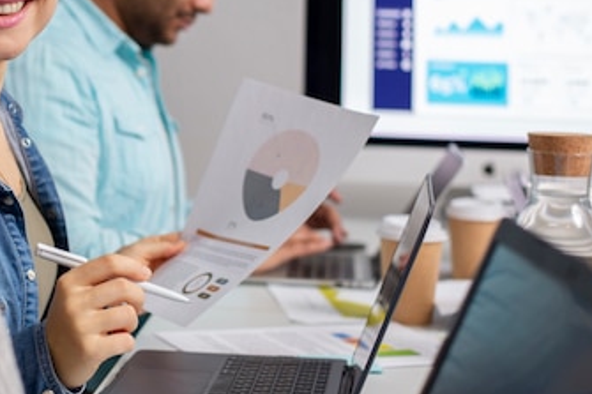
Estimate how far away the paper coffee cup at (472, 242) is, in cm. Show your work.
Opposite edges: (471, 196), (471, 278)
Real size ≈ 12.9 cm
Apparent size = 278 - 196 = 82 px
Focal length ≈ 1270 px
Distance = focal length · real size / apparent size = 1270 · 12.9 / 82 = 199.8 cm
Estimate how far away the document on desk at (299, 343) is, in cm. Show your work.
Opposite edges: (162, 342), (443, 338)
Real size ≈ 35.6 cm
Apparent size = √((443 - 162)² + (342 - 338)²) = 281 px
Distance = focal length · real size / apparent size = 1270 · 35.6 / 281 = 160.9 cm
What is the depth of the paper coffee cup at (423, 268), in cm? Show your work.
Opposite edges: (432, 220), (414, 326)
Real size ≈ 14.7 cm
Apparent size = √((432 - 414)² + (326 - 220)²) = 108 px
Distance = focal length · real size / apparent size = 1270 · 14.7 / 108 = 172.9 cm
